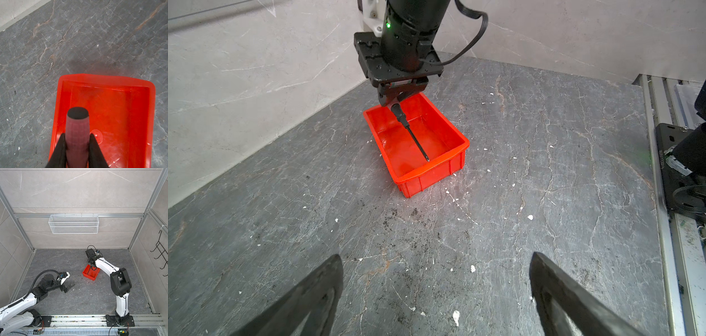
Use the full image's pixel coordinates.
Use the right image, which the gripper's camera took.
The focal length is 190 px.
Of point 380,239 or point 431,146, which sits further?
point 431,146

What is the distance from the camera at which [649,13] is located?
0.436 metres

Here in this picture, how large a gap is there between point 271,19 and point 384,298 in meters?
0.574

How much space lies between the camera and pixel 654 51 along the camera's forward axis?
46.9 centimetres

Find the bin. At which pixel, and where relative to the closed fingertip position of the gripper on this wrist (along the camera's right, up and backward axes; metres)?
[430,178], offset (-0.009, 0.026, -0.223)

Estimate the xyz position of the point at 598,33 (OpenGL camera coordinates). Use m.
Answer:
(0.429, 0.318, -0.496)

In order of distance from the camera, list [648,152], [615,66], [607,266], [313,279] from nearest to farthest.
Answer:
[313,279], [607,266], [648,152], [615,66]

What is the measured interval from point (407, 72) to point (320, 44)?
434 millimetres

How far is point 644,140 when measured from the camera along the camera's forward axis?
36.1 centimetres

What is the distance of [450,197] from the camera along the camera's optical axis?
0.317m

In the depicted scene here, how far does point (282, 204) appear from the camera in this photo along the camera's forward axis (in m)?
0.338

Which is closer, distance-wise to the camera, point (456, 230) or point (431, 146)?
point (456, 230)

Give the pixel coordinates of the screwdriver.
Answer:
[411, 132]

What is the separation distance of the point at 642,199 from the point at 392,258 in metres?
0.383

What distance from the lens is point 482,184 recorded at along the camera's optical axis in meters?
0.330

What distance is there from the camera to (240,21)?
0.377 meters

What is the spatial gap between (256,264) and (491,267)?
33.4cm

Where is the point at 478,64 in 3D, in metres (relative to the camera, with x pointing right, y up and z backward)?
(0.142, 0.312, -0.634)

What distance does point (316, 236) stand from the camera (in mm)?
293
